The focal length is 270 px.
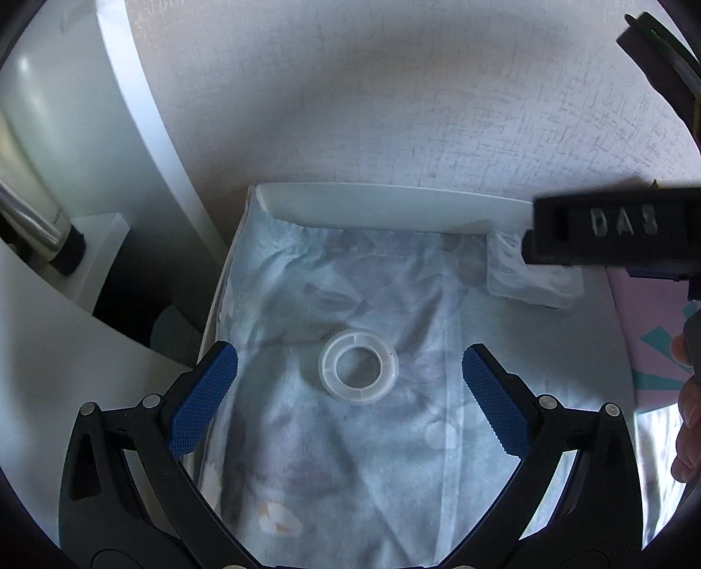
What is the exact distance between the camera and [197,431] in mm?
70

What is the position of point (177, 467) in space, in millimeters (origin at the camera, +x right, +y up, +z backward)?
(-43, -47, -45)

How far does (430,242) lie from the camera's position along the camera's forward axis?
0.842 ft

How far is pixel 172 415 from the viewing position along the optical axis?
0.200ft

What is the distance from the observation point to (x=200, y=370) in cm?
8.4

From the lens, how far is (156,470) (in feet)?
0.137

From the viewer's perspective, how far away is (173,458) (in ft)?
0.157

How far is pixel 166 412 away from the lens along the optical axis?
0.062 m

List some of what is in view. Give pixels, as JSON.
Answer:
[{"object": "clear plastic tape ring", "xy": [358, 366]}, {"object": "white board", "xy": [395, 205]}, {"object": "white shelf", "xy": [144, 143]}, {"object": "pale blue cloth", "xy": [333, 459]}, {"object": "metal bottle", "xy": [34, 211]}]

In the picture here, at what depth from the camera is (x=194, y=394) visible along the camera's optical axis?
0.074 m
